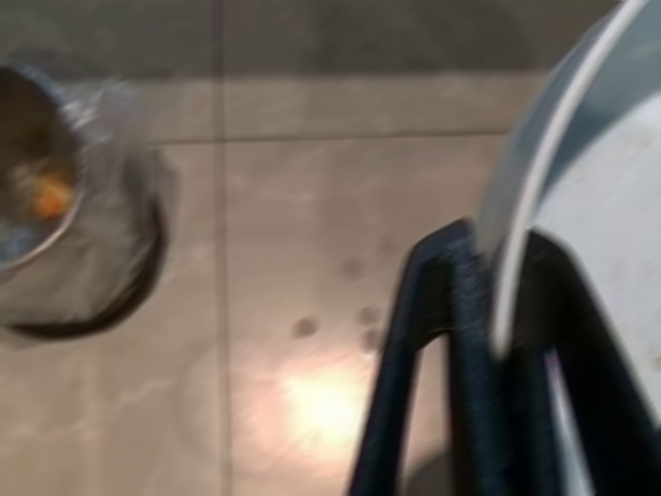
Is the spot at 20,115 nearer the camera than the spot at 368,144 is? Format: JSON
{"value": true}
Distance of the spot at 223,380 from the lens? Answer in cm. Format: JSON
{"value_cm": 110.6}
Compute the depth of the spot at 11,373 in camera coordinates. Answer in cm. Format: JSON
{"value_cm": 110.9}
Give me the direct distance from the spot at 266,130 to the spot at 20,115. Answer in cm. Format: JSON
{"value_cm": 31.6}
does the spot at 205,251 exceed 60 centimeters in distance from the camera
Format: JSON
{"value": true}
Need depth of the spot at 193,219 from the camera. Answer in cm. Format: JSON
{"value_cm": 114.4}
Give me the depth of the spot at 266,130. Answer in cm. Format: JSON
{"value_cm": 116.4}
